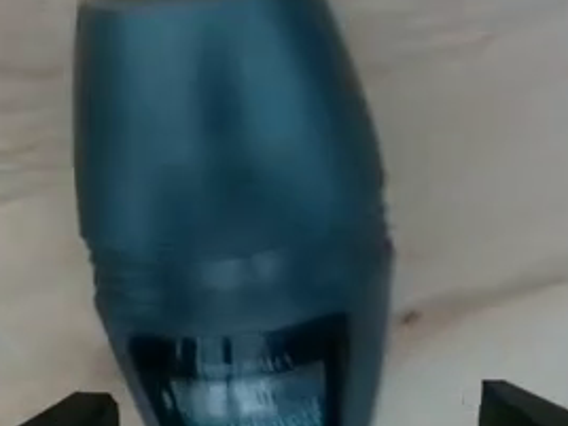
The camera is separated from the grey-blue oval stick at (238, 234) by 10.3 centimetres.
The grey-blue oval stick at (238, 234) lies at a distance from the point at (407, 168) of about 5.1 centimetres.
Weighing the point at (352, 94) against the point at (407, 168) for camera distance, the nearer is the point at (352, 94).
